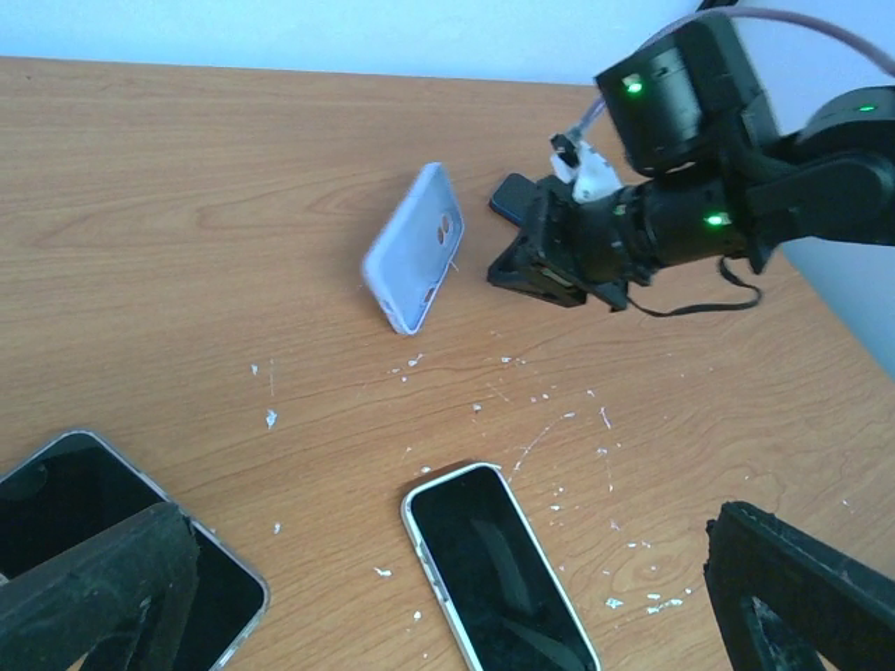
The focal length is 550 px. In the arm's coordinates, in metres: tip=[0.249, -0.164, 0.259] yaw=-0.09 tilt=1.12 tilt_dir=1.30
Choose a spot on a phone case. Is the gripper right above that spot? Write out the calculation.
Phone case: pixel (430, 569)
Going straight down, the gripper lands: below the picture
Error right in the picture ≈ 0.074 m
Error up in the picture ≈ 0.059 m
Picture right, in the arm's axes = (cos(yaw), sin(yaw)) = (cos(-0.09), sin(-0.09)) = (0.996, -0.090)
Picture up, in the arm's axes = (-sin(yaw), cos(yaw)) = (0.090, 0.996)
Move = error right × picture right + error up × picture up = 0.074 × (0.996, -0.090) + 0.059 × (0.090, 0.996) = (0.079, 0.052) m
Goal = tip + move = (0.249, -0.164) + (0.079, 0.052) = (0.328, -0.112) m
Length of the move = √(0.079² + 0.052²) = 0.095 m
Lined up (within 0.02 m)? 0.095 ≥ 0.02, so no
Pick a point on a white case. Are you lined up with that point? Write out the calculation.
White case: pixel (409, 259)
Going straight down, the gripper lands: below the picture
Error right in the picture ≈ 0.042 m
Error up in the picture ≈ 0.287 m
Picture right, in the arm's axes = (cos(yaw), sin(yaw)) = (cos(-0.09), sin(-0.09)) = (0.996, -0.090)
Picture up, in the arm's axes = (-sin(yaw), cos(yaw)) = (0.090, 0.996)
Move = error right × picture right + error up × picture up = 0.042 × (0.996, -0.090) + 0.287 × (0.090, 0.996) = (0.068, 0.282) m
Goal = tip + move = (0.249, -0.164) + (0.068, 0.282) = (0.317, 0.118) m
Length of the move = √(0.068² + 0.282²) = 0.290 m
Lined up (within 0.02 m)? 0.290 ≥ 0.02, so no
